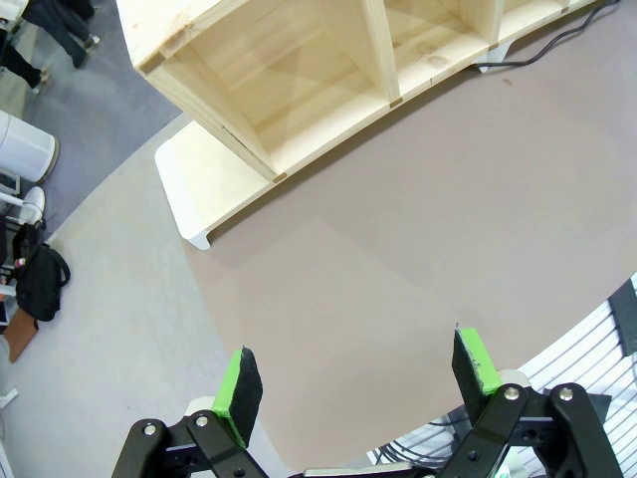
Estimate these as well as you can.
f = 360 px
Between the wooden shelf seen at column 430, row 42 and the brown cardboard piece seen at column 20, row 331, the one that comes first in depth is the wooden shelf.
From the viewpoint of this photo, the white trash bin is 1.808 m away.
